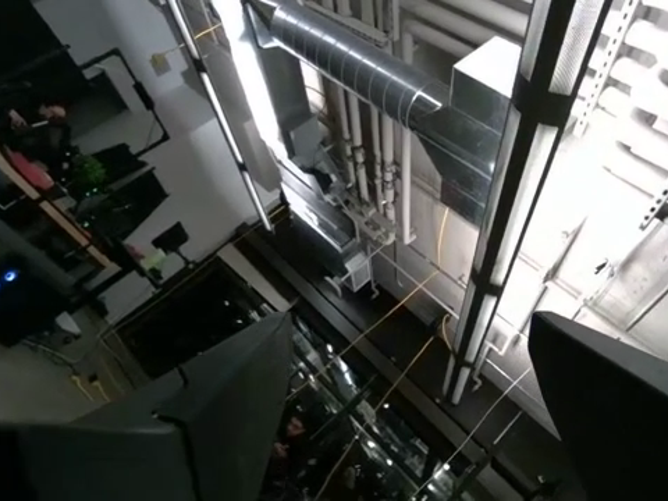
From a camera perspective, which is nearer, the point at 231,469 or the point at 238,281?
the point at 231,469

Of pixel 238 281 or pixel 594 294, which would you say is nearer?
pixel 594 294

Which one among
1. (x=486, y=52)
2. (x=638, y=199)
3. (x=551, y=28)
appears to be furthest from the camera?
(x=486, y=52)

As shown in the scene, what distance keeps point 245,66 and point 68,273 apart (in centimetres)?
209.5

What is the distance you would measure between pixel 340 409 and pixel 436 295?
160.7 cm

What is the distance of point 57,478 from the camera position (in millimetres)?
39

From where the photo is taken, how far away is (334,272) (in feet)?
17.52

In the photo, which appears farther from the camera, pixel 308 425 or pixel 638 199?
pixel 308 425

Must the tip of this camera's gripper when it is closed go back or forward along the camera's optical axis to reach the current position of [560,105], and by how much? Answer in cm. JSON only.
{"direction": "forward", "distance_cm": 125.7}

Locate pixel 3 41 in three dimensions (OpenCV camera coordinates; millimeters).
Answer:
(-2326, -1483, 3420)

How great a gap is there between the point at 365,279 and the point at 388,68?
3164mm

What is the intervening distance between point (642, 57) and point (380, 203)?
252.5cm

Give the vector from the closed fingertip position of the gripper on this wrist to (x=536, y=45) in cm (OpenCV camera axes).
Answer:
(56.8, -61.8, 115.1)

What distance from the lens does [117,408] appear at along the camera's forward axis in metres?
0.06

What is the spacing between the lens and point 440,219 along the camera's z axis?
346.2cm

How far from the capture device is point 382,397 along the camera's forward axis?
4.75m

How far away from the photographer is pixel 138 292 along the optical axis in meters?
5.38

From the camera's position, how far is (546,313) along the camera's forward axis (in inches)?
3.90

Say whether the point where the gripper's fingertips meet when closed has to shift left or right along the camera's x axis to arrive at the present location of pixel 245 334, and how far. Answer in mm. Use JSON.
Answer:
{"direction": "left", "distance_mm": 38}

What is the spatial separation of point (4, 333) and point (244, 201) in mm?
2623

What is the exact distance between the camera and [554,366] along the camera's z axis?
0.09 m

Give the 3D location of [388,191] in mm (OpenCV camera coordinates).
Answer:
(467, -494, 3761)

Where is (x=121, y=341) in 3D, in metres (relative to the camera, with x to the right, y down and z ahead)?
(-2.416, 1.047, 5.391)

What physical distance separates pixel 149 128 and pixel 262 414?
4.65m

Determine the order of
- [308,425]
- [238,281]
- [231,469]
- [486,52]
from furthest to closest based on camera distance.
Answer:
[238,281] → [308,425] → [486,52] → [231,469]

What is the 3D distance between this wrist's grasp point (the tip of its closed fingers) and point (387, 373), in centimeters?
489.3

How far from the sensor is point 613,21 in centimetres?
152.7
